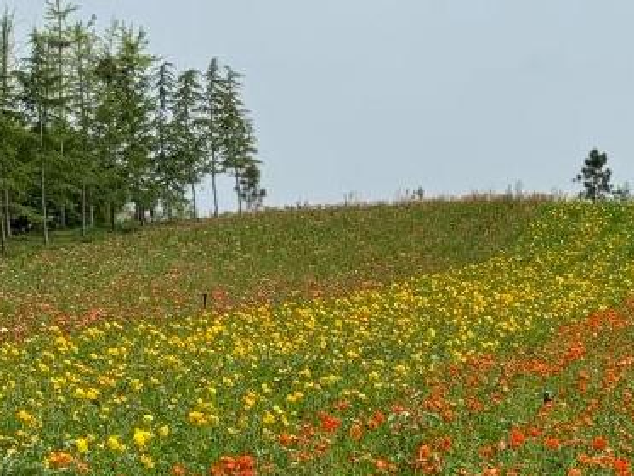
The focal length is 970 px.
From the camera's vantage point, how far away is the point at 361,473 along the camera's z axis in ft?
27.0

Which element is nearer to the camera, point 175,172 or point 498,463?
point 498,463

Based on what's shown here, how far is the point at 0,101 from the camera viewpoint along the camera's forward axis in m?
35.2

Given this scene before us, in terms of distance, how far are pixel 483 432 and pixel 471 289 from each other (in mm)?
13963

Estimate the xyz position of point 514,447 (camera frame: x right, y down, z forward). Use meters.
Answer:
(1.73, 1.85, 8.59)

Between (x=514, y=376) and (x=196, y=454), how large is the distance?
5.28 m

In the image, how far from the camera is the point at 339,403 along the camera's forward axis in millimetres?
10394

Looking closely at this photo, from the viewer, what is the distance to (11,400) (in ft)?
31.9

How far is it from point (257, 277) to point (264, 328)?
43.0 feet

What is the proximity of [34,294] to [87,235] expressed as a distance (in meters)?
23.6

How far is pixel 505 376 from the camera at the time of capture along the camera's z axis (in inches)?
482

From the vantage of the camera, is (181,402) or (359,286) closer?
(181,402)

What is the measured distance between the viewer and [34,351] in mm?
12955

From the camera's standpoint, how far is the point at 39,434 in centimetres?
854

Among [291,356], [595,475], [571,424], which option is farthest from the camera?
[291,356]

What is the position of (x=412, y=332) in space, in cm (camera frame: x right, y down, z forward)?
(152, 151, 1559)

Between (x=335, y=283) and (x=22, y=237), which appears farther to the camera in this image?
(x=22, y=237)

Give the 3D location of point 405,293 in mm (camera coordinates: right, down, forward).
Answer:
(2021, 1271, 22332)

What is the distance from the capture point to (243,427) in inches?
360

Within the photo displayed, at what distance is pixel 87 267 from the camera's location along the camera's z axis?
30.6m

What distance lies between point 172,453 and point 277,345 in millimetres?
4984

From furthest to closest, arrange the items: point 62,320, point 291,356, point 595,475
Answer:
1. point 62,320
2. point 291,356
3. point 595,475

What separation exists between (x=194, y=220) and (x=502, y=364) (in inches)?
1472
